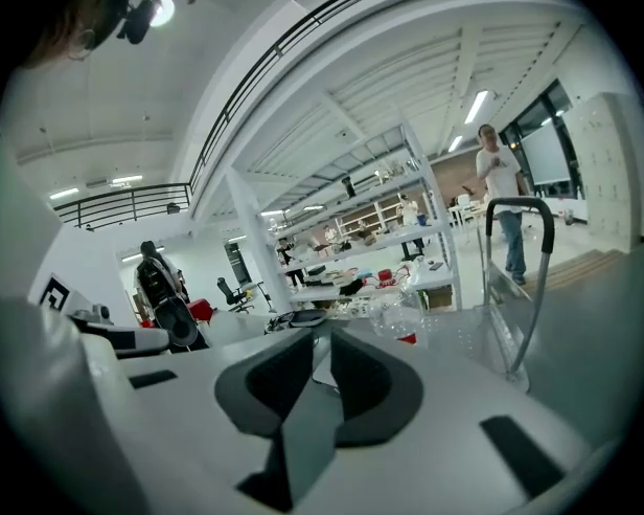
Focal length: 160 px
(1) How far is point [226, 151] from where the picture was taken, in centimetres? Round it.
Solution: 183
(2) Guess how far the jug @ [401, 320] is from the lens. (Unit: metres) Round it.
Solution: 0.59
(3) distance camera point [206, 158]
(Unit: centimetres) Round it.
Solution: 265
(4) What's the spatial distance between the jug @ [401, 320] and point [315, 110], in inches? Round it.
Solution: 99
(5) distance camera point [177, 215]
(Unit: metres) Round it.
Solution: 3.11
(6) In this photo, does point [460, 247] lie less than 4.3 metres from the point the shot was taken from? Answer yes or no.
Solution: yes
